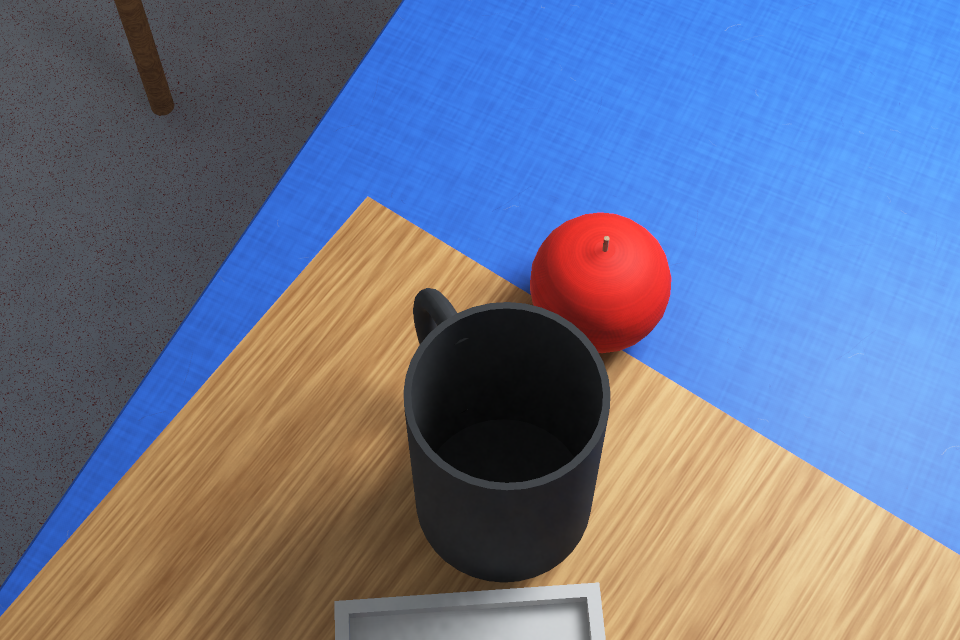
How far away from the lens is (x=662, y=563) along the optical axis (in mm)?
654

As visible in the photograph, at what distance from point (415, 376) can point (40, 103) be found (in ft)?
4.297

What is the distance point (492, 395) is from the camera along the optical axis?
0.659m

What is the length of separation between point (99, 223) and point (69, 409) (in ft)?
0.775

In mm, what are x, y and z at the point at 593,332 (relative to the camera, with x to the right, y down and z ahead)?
(52, 6, 664)

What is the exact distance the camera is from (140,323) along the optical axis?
5.275 ft

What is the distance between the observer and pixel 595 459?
1.889 feet

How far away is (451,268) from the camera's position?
0.727m

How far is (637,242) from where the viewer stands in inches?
26.19

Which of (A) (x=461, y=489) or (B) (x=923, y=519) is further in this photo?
(B) (x=923, y=519)

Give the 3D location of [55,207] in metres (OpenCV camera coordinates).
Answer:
(-0.495, -0.131, 1.680)

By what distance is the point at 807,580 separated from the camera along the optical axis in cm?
65.0

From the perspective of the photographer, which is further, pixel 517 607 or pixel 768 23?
pixel 768 23

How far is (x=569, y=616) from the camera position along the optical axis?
640mm

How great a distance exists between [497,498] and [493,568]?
86 millimetres

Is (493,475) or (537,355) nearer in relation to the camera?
(537,355)

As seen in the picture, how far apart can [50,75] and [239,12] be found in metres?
0.245

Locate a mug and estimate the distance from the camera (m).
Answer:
(503, 427), 0.681 m
